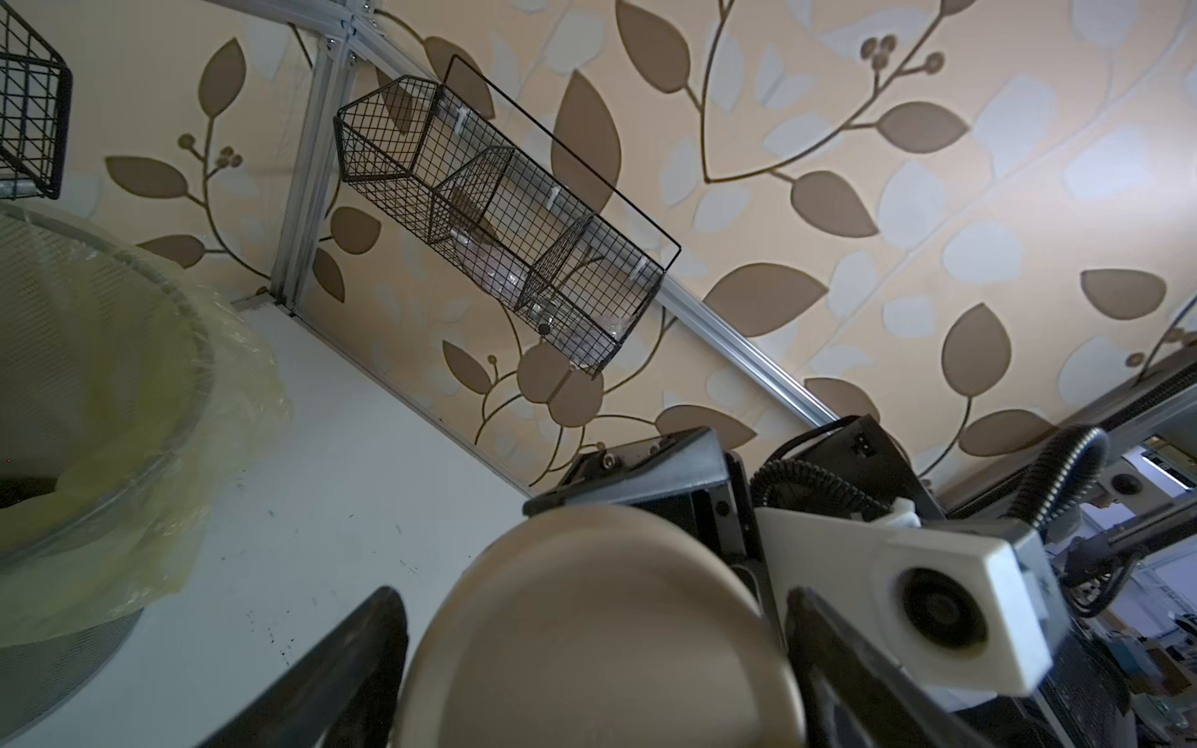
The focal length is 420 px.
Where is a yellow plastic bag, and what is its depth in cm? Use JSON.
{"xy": [143, 403], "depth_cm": 31.4}
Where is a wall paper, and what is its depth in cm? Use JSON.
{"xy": [193, 76], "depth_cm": 43.4}
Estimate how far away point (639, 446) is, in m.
0.197
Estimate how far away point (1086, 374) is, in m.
0.485
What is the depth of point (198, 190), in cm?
51.0
